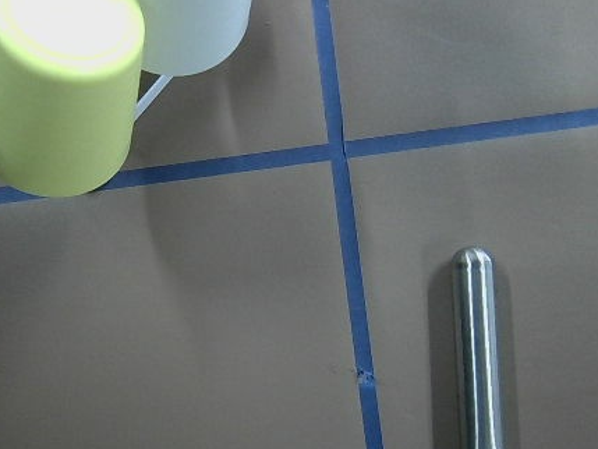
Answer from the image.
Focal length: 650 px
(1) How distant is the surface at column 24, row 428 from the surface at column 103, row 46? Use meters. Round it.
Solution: They're about 0.25 meters apart.
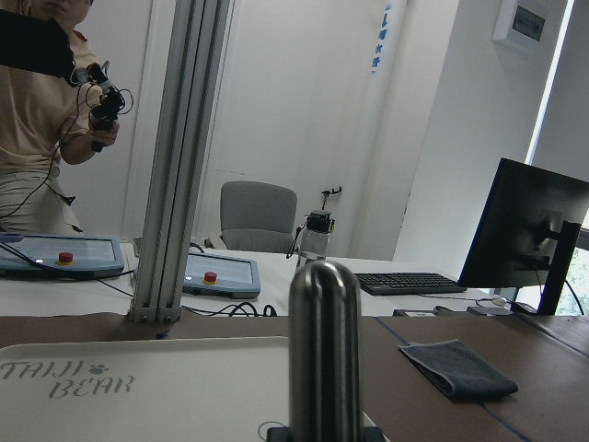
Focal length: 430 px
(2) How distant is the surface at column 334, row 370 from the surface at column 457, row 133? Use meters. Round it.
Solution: They're about 2.58 meters apart.
